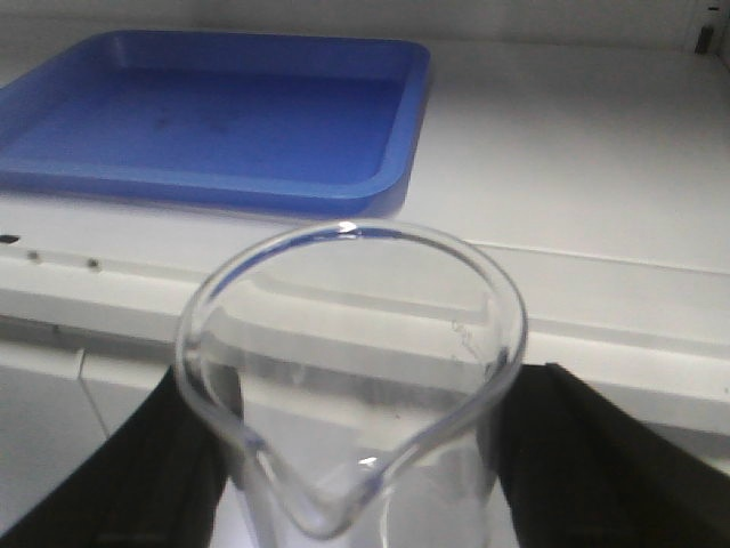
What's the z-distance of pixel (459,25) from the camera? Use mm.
604mm
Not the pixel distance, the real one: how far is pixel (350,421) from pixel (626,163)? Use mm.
346mm
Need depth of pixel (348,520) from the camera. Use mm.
98mm
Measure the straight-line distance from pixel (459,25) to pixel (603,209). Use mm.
333mm
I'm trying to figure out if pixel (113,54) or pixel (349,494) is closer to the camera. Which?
pixel (349,494)
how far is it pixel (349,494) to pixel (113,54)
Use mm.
557mm
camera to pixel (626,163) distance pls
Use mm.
400mm
